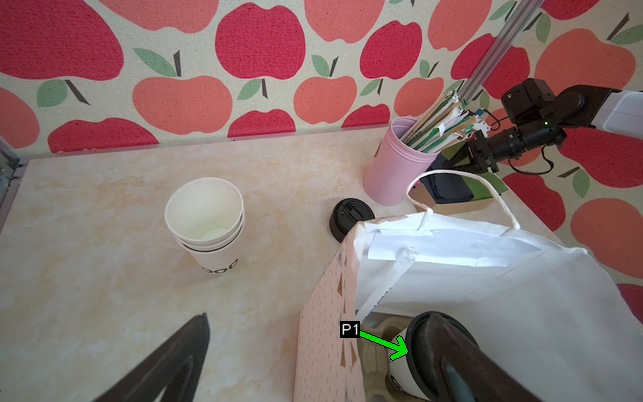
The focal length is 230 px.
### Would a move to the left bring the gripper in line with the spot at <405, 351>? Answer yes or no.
no

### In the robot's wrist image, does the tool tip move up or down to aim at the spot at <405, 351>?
down

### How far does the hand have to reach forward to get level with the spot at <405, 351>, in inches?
around 3.7 inches

